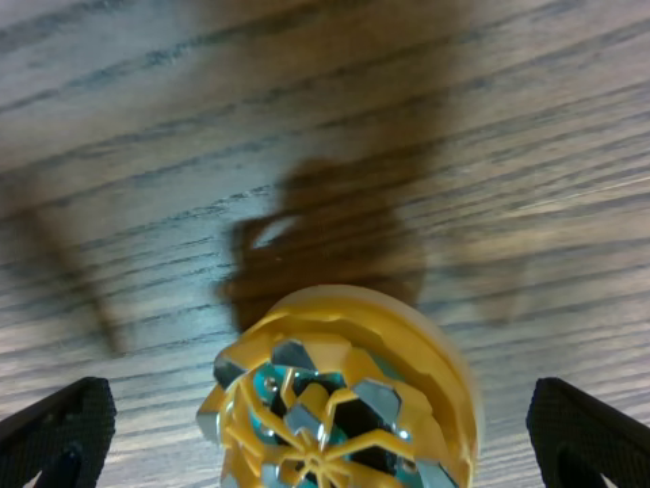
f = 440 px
Question: What's the z-distance of pixel x=370, y=180 from the camera, in centimeters?
Answer: 8.4 cm

Question: Guess how far pixel x=341, y=251 is from the lens. [centimeters]
Answer: 9.2 cm

Question: At what distance from the camera does pixel x=240, y=294 appear, in centimeters?
Answer: 9.6 cm

Question: What depth does the camera see pixel x=635, y=281 at, in centimeters?
Answer: 10.4 cm

Question: Pick the nearer of pixel x=35, y=373 and pixel x=553, y=30.
Answer: pixel x=553, y=30

Question: the depth at pixel x=439, y=380, in centimeters?
Answer: 7.7 cm

